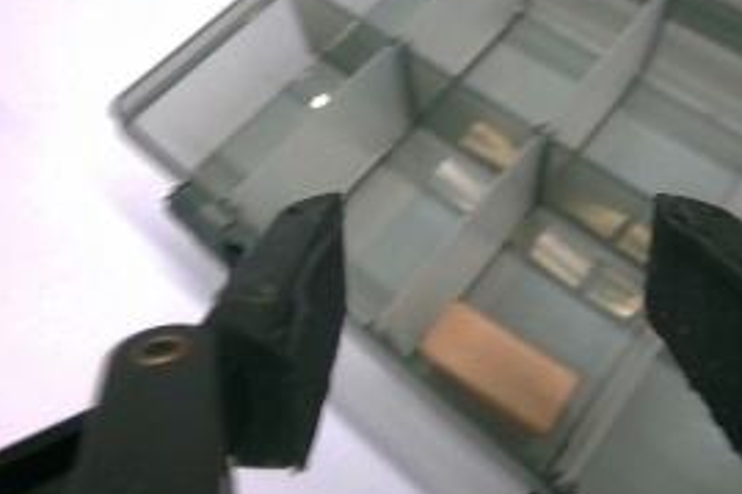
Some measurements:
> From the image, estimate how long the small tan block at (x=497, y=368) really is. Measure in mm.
38 mm
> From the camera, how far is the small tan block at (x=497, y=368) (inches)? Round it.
6 in
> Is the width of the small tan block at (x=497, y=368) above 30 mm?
no
